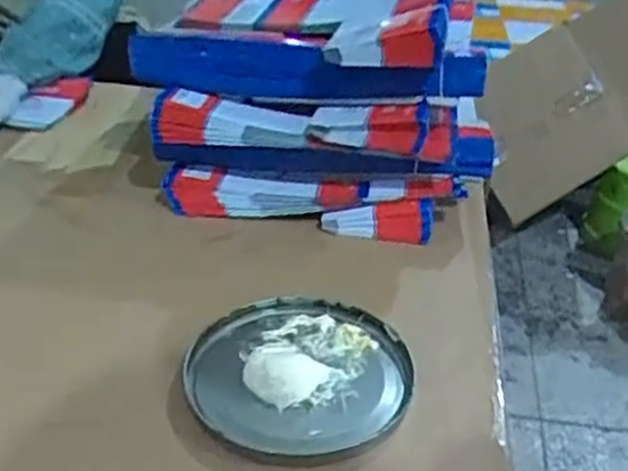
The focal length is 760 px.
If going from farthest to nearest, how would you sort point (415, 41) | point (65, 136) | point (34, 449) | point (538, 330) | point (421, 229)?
point (538, 330)
point (65, 136)
point (421, 229)
point (415, 41)
point (34, 449)

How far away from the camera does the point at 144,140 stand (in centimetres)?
89.9

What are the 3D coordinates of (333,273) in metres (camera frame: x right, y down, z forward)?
(0.020, 0.038, 0.773)

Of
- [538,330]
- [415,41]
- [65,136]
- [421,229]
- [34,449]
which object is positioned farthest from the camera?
[538,330]

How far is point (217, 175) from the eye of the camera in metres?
0.760

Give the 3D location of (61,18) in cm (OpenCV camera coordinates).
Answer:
(-31.0, -26.6, 93.5)

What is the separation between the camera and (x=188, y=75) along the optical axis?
2.453 feet

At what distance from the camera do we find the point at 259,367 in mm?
567

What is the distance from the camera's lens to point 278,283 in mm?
771

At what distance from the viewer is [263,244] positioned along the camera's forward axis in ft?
2.483

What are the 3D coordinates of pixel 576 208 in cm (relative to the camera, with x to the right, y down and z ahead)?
(80.8, -8.5, 232.9)

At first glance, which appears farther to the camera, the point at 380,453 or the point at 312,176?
the point at 312,176

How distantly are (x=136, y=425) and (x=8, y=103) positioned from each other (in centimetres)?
51.7

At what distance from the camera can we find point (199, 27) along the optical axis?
73.2cm

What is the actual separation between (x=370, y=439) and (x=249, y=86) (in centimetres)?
36.7

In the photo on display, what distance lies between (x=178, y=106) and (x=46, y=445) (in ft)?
1.198

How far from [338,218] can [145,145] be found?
28.7 cm

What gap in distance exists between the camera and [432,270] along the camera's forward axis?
71.8cm

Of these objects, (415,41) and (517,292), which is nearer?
(415,41)

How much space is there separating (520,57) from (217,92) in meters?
1.394

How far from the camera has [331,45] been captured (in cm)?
70.9

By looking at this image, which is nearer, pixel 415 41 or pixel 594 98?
pixel 415 41
